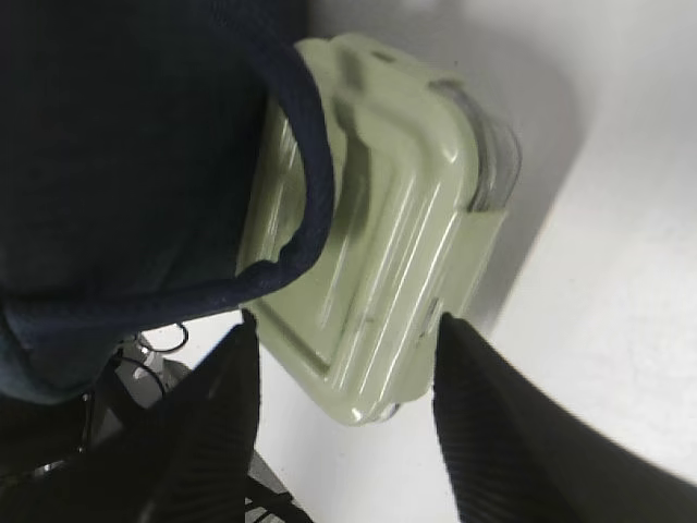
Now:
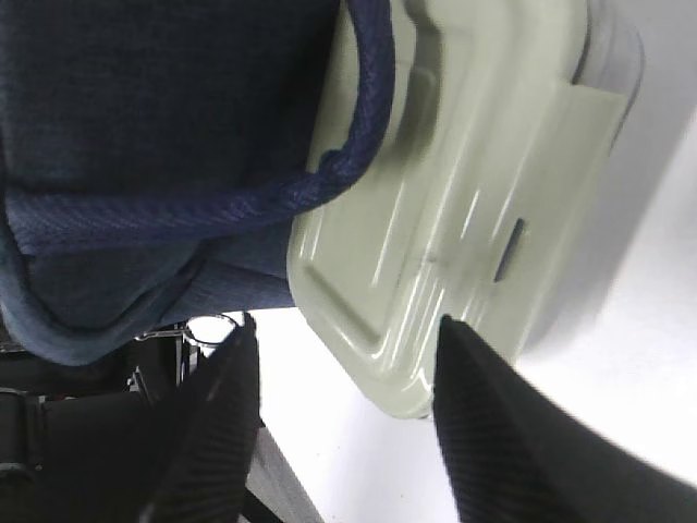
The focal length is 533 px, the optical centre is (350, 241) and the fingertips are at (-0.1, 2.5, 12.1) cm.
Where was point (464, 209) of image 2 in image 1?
[394, 287]
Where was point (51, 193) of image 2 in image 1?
[49, 303]
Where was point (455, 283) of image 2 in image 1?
[389, 338]
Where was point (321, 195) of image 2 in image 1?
[283, 283]
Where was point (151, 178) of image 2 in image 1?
[123, 261]
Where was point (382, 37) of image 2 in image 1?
[323, 162]
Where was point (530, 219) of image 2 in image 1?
[441, 297]
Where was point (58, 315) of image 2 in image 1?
[54, 384]
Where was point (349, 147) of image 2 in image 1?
[301, 245]
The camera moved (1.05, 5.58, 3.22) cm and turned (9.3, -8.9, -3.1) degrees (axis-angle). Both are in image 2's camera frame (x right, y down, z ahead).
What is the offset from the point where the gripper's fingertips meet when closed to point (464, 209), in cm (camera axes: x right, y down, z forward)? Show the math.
Match in image 1: (394, 287)
Lens distortion: small
With the camera's turn undone = (394, 287) rotated by (-9.3, 8.9, 3.1) degrees = (477, 383)
Disparity in y = 383 - 209 = 174 px
Pixels from centre = 383 - 241 = 142 px
Depth = (focal length * move down - pixels from centre * move ahead) / disparity = (533 * 5.58 - 142 * 3.22) / 174 = (2974.14 - 457.24) / 174 = 2516.9 / 174 = 14.5 cm
Right of the camera = (x - centre x) * depth / focal length = (464 - 350) * 14.5 / 533 = 3.1 cm
Down from the camera = (y - centre y) * depth / focal length = (209 - 241) * 14.5 / 533 = -0.9 cm
From the fingertips = (right, down, depth) - fingertips = (3.1, -0.9, 14.5) - (-0.1, 2.5, 12.1) = (3.2, -3.4, 2.4) cm
Is that point where the fingertips would close? no
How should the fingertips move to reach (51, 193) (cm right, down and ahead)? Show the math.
Match in image 1: (49, 303)
Lens distortion: small
With the camera's turn undone = (49, 303) rotated by (-9.3, 8.9, 3.1) degrees = (138, 372)
Disparity in y = 372 - 193 = 179 px
Pixels from centre = 372 - 241 = 131 px
Depth = (focal length * move down - pixels from centre * move ahead) / disparity = (533 * 5.58 - 131 * 3.22) / 179 = (2974.14 - 421.82) / 179 = 2552.32 / 179 = 14.3 cm
Right of the camera = (x - centre x) * depth / focal length = (51 - 350) * 14.3 / 533 = -8.0 cm
Down from the camera = (y - centre y) * depth / focal length = (193 - 241) * 14.3 / 533 = -1.3 cm
From the fingertips = (right, down, depth) - fingertips = (-8.0, -1.3, 14.3) - (-0.1, 2.5, 12.1) = (-7.9, -3.8, 2.2) cm
Is that point where the fingertips would close? no
